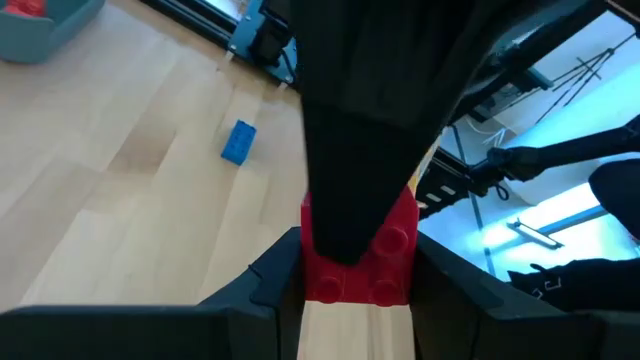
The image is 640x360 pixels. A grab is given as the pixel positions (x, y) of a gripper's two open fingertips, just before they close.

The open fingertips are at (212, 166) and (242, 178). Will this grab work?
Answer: No

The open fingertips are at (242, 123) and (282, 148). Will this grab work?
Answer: No

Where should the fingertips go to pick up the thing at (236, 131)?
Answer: [[221, 136], [253, 153]]

